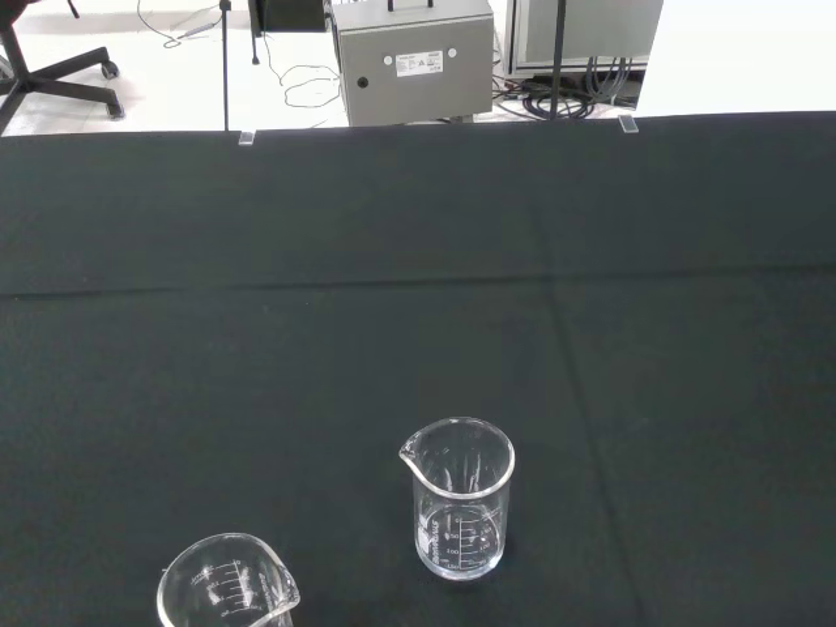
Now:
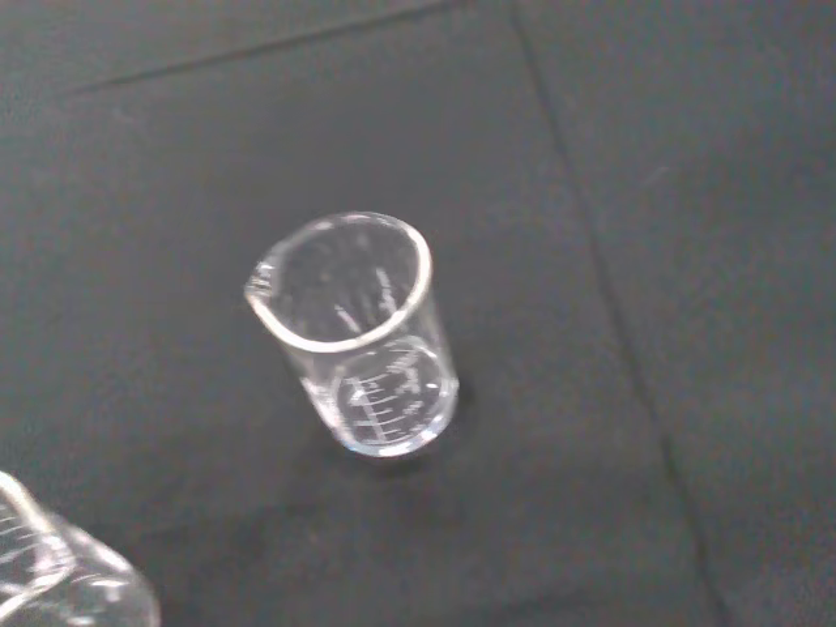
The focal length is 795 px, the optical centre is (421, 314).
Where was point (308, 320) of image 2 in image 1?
[430, 473]
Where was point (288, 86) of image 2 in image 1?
[397, 314]
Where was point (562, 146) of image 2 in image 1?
[583, 394]
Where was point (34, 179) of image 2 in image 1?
[212, 344]
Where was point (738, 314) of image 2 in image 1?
[689, 526]
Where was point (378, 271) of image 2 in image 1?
[478, 455]
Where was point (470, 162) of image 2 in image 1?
[521, 392]
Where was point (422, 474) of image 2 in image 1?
[479, 594]
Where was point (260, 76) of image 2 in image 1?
[378, 303]
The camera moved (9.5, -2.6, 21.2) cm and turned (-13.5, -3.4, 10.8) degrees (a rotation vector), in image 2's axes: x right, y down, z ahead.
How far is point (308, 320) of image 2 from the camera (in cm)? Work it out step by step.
Same point in image 1: (430, 473)
Lens distortion: small
Without the rotation = (430, 473) rotated by (13.5, 3.4, -10.8) degrees = (488, 276)
Parallax in x = 488 - 308 = 180 px
Pixels from centre = 488 - 421 = 67 px
Depth = (focal length * move right - pixels from centre * move ahead) / parallax = (795 * 9.5 - 67 * 21.2) / 180 = (7552.5 - 1420.4) / 180 = 6132.1 / 180 = 34.1 cm
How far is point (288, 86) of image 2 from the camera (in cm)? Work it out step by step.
Same point in image 1: (397, 314)
Lens distortion: small
Without the rotation = (397, 314) rotated by (13.5, 3.4, -10.8) degrees = (427, 124)
Parallax in x = 427 - 288 = 139 px
Pixels from centre = 427 - 421 = 6 px
Depth = (focal length * move right - pixels from centre * move ahead) / parallax = (795 * 9.5 - 6 * 21.2) / 139 = (7552.5 - 127.2) / 139 = 7425.3 / 139 = 53.4 cm
